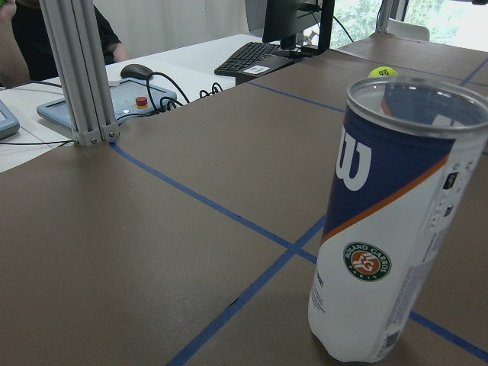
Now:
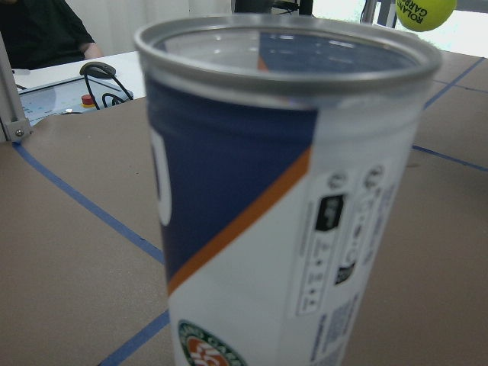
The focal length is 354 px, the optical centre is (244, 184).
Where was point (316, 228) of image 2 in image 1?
[443, 187]
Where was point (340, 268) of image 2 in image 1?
[448, 208]
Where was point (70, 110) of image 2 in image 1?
[127, 111]
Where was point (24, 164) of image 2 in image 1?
[123, 160]
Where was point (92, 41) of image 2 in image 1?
[119, 41]
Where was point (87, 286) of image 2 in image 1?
[209, 249]
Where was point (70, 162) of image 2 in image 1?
[159, 157]
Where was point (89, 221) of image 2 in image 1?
[193, 203]
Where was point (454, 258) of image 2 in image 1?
[477, 227]
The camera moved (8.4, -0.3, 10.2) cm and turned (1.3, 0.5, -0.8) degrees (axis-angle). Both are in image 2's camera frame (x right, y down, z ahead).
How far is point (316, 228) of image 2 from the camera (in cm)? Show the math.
In image 1: (443, 187)
Lens distortion: small
With the camera's turn undone = (443, 187) rotated by (-1.3, -0.5, 0.8) degrees = (439, 198)
Shift in x = 439 - 316 = 123 px
Pixels from centre = 439 - 244 = 195 px
Depth = (focal length * move right - pixels from centre * move ahead) / shift = (354 * 8.4 - 195 * 10.2) / 123 = (2973.6 - 1989) / 123 = 984.6 / 123 = 8.0 cm
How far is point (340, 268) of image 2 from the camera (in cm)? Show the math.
In image 1: (448, 208)
Lens distortion: small
With the camera's turn undone = (448, 208) rotated by (-1.3, -0.5, 0.8) degrees = (444, 219)
Shift in x = 444 - 340 = 104 px
Pixels from centre = 444 - 244 = 200 px
Depth = (focal length * move right - pixels from centre * move ahead) / shift = (354 * 8.4 - 200 * 10.2) / 104 = (2973.6 - 2040) / 104 = 933.6 / 104 = 9.0 cm
